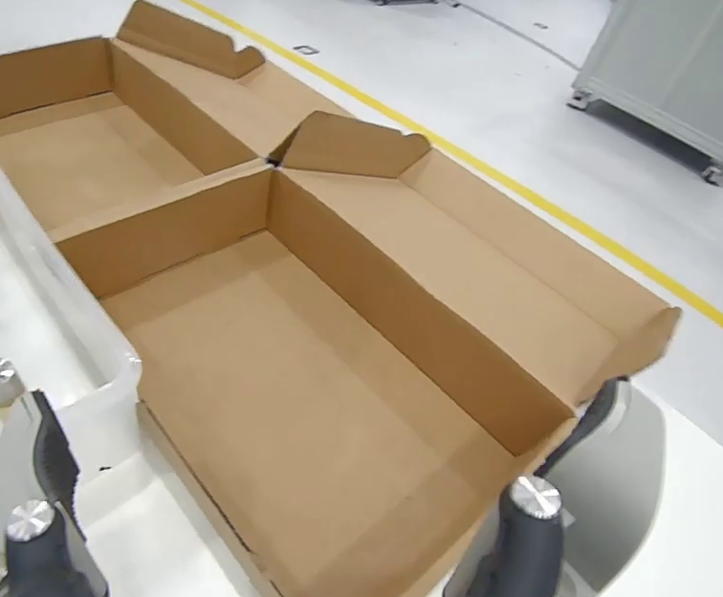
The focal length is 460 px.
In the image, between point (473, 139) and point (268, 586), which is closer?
point (268, 586)

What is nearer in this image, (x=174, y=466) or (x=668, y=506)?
(x=174, y=466)

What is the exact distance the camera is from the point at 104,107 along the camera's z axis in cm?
56.5

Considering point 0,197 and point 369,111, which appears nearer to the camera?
point 0,197

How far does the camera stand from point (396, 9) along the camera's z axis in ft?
12.124

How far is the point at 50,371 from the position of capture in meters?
0.314

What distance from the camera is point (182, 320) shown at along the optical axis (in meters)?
0.370

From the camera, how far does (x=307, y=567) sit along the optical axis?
0.263m

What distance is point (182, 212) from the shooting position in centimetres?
38.1

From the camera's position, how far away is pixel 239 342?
14.55 inches

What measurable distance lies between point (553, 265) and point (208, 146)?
1.279ft

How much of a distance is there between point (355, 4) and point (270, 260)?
374.8cm

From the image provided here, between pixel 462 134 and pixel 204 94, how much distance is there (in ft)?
6.371

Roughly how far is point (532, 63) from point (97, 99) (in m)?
3.523

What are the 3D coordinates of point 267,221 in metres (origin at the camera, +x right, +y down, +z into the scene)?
(-0.097, -0.076, 0.464)

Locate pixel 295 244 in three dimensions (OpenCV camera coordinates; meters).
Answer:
(-0.066, -0.051, 0.448)

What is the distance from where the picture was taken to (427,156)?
0.606 metres

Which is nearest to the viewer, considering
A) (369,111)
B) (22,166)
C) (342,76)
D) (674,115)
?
(22,166)

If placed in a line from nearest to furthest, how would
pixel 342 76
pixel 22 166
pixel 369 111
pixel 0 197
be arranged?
pixel 0 197 → pixel 22 166 → pixel 369 111 → pixel 342 76

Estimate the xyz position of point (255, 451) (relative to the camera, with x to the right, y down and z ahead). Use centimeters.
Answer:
(-7.6, 10.8, 30.8)

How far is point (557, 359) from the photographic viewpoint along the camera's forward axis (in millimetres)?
380

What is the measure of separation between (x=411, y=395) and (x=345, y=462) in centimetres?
8.5

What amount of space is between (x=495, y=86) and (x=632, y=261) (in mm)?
1549
